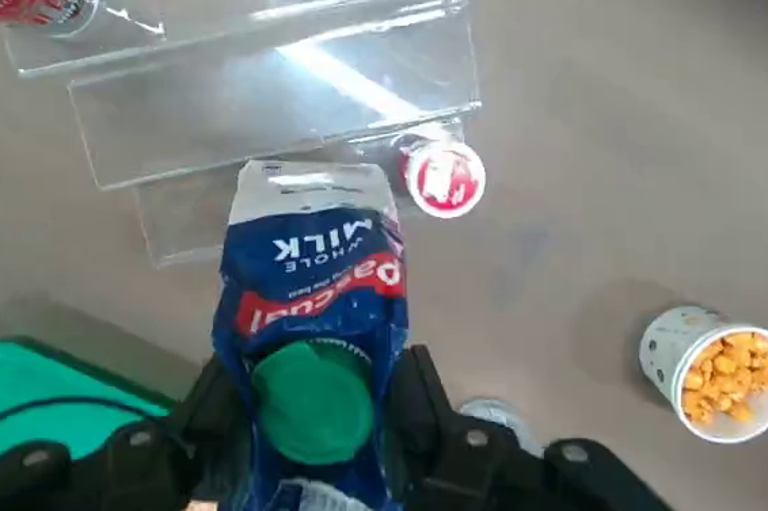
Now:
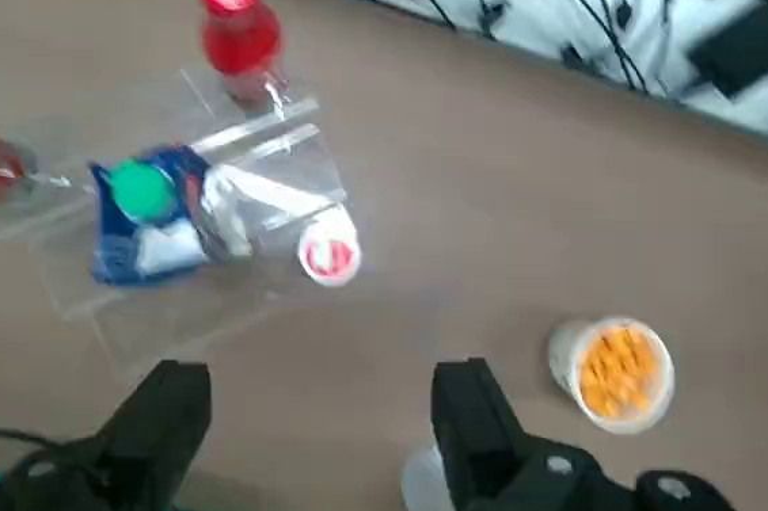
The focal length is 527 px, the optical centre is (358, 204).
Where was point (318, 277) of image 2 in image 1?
[427, 206]
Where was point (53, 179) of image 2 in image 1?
[111, 10]
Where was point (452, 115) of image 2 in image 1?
[618, 29]
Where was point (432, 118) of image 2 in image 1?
[592, 27]
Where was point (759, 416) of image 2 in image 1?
out of view
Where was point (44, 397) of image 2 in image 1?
[66, 267]
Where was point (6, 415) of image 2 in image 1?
[22, 277]
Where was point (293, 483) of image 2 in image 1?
hidden
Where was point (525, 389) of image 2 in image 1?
[604, 369]
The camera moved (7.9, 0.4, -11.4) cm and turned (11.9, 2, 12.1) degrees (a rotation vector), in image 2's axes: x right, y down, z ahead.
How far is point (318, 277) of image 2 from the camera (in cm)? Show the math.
In image 1: (427, 206)
Lens distortion: small
Without the rotation = (427, 206) rotated by (-11.9, -2, -12.1) degrees = (420, 303)
Parallax in x = 420 - 318 = 102 px
Pixels from centre = 420 - 358 = 62 px
Depth = (focal length · move right - pixels from centre · move ahead) / parallax = (527 · 7.9 - 62 · (-11.4)) / 102 = (4163.3 - (-706.8)) / 102 = 4870.1 / 102 = 47.7 cm
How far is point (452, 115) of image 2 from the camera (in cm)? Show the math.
In image 1: (618, 29)
Lens distortion: small
Without the rotation = (618, 29) rotated by (-11.9, -2, -12.1) degrees = (554, 101)
Parallax in x = 554 - 452 = 102 px
Pixels from centre = 554 - 358 = 196 px
Depth = (focal length · move right - pixels from centre · move ahead) / parallax = (527 · 7.9 - 196 · (-11.4)) / 102 = (4163.3 - (-2234.4)) / 102 = 6397.7 / 102 = 62.7 cm
